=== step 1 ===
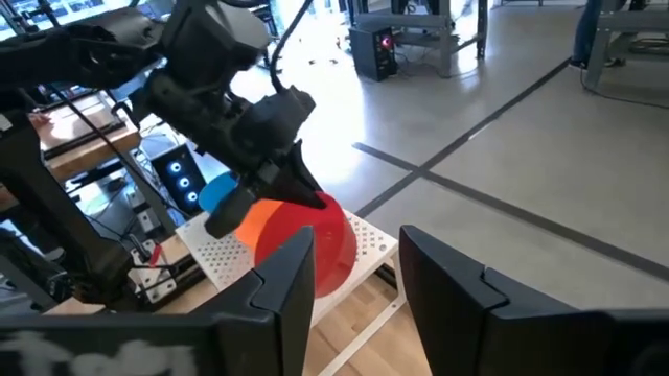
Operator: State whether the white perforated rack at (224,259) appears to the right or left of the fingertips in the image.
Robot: left
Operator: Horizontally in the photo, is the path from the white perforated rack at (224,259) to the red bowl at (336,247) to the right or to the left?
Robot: right
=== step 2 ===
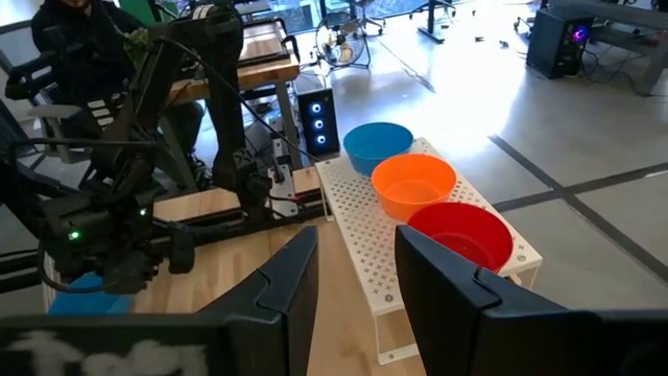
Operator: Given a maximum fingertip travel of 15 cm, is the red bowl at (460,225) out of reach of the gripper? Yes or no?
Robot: yes
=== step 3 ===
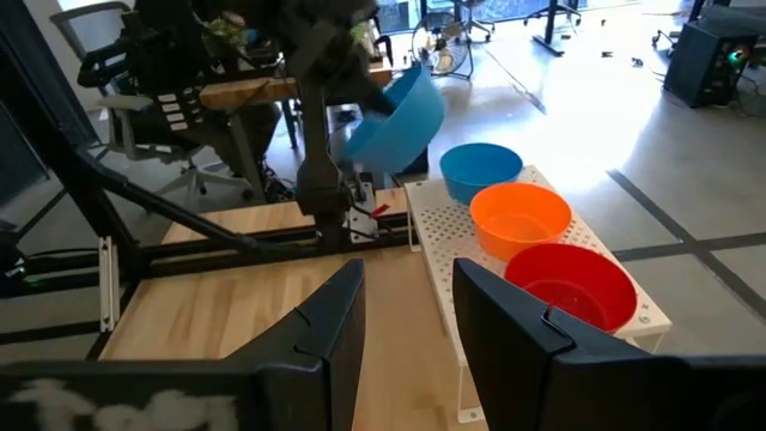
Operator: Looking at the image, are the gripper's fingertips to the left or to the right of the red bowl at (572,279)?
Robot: left
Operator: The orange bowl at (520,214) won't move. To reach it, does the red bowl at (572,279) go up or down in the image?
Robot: up
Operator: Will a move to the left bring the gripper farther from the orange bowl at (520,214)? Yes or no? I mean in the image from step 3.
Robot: yes
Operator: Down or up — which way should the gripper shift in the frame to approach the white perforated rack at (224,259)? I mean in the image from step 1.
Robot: down
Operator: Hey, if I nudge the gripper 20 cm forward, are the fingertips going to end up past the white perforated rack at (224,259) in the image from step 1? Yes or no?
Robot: no
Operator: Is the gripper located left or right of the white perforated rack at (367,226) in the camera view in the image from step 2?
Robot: left
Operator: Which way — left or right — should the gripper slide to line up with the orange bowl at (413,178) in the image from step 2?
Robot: right
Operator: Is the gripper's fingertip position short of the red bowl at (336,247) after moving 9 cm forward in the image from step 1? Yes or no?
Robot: yes
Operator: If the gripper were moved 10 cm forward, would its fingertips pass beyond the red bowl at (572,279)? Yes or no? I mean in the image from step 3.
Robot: no
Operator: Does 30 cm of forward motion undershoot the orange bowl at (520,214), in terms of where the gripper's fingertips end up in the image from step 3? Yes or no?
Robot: yes
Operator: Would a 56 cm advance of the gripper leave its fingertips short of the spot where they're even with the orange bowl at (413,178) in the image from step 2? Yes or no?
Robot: no
